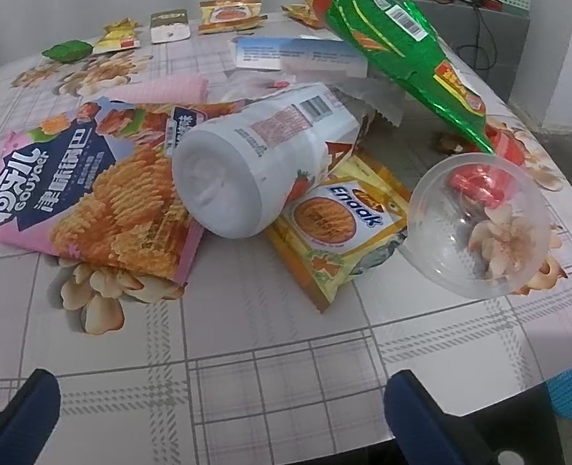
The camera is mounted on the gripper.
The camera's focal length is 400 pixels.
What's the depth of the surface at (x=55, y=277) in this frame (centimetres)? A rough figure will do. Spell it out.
twenty-three centimetres
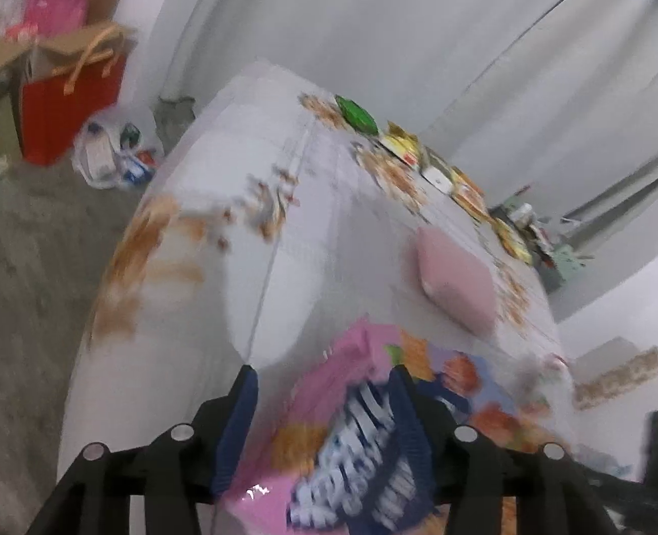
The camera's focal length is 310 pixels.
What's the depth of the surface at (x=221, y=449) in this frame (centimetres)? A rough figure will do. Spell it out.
seven centimetres
